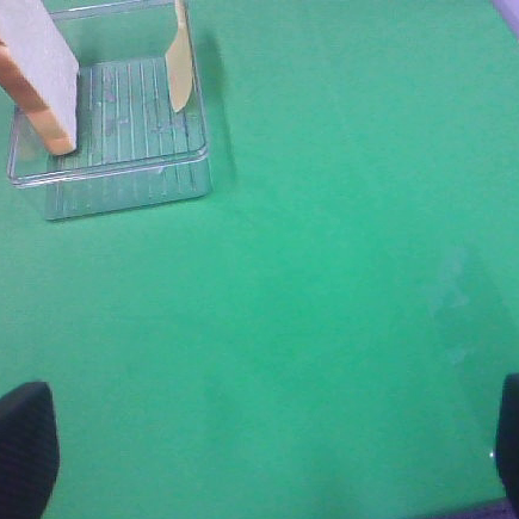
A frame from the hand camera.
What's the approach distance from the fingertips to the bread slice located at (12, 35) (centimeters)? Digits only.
32.1
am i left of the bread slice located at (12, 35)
No.
